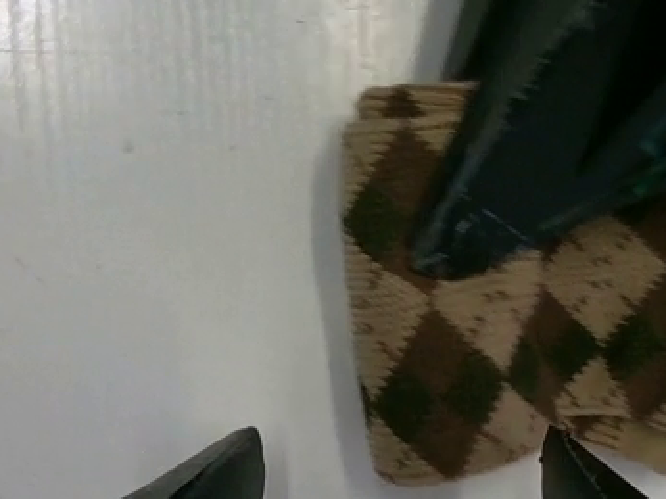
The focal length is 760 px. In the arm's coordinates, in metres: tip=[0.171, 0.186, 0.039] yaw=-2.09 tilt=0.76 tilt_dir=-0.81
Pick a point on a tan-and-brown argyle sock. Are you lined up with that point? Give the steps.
Tan-and-brown argyle sock: at (643, 332)
Going straight down, the gripper lands at: (391, 440)
Error right in the picture ≈ 0.063 m
Error up in the picture ≈ 0.020 m
Picture right, in the arm's axes = (cos(yaw), sin(yaw)) = (cos(-2.09), sin(-2.09)) = (-0.496, -0.868)
Picture up, in the arm's axes = (-sin(yaw), cos(yaw)) = (0.868, -0.496)
Move = error right × picture right + error up × picture up = 0.063 × (-0.496, -0.868) + 0.020 × (0.868, -0.496) = (-0.014, -0.065) m
New position = tip + move = (0.171, 0.186) + (-0.014, -0.065) = (0.157, 0.121) m
Length of the move = √((-0.014)² + (-0.065)²) = 0.066 m
Lined up (within 0.02 m)? 0.066 ≥ 0.02, so no
